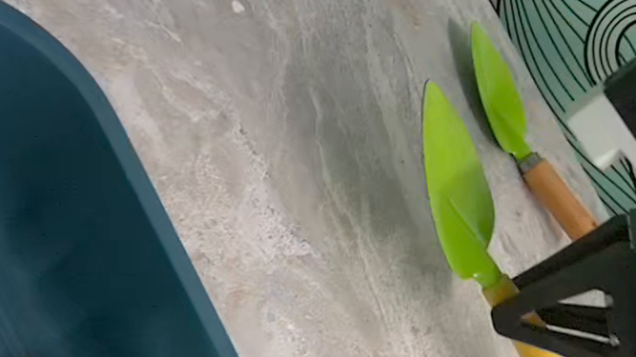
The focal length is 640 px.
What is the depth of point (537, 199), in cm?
51.5
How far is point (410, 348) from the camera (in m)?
0.36
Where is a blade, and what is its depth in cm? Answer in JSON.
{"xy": [499, 93], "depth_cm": 51.3}
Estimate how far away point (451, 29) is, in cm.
50.5
